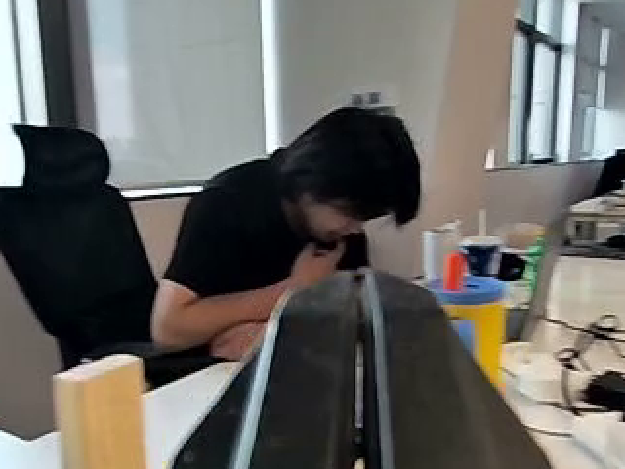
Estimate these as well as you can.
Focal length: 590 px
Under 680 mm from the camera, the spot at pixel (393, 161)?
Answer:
No.
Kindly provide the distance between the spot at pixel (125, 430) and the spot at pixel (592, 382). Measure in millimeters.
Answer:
679
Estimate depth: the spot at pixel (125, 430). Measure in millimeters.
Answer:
294
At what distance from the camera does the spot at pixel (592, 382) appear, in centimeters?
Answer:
77.2
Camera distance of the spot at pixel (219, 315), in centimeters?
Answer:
102.2
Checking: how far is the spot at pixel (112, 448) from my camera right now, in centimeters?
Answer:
28.6
